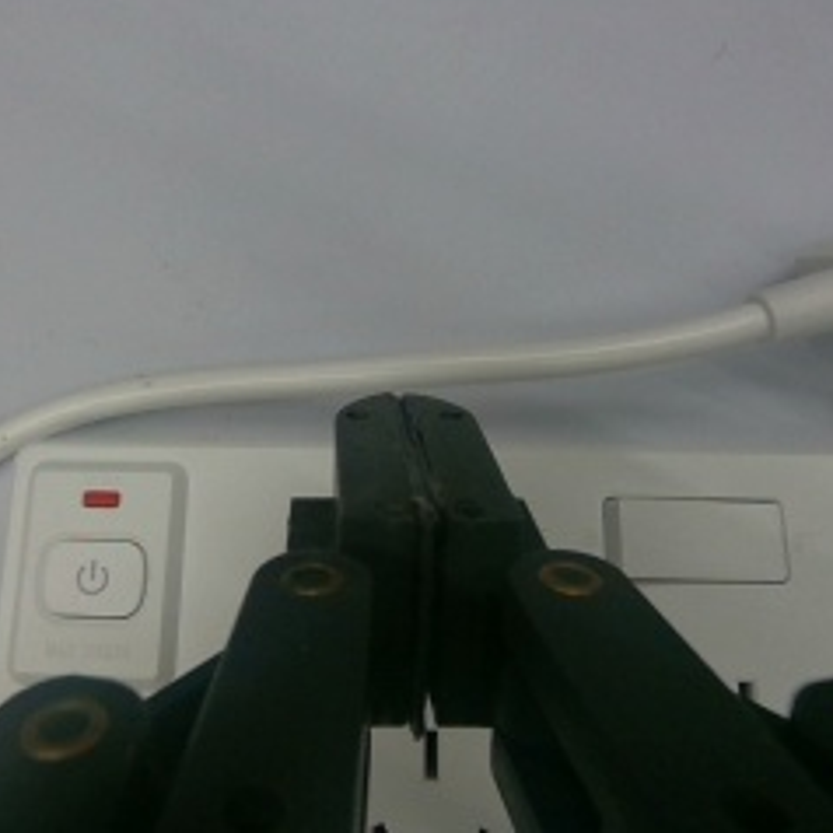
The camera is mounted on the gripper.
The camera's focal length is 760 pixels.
Prompt: From the viewpoint of someone facing the lens, which side is the power strip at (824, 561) on when compared to the power button at (92, 568), left or right?
Response: left

Prompt: Approaching the power button at (92, 568) to sweep it apart from the power strip: come at it from the right or left, in camera terms?
Response: right

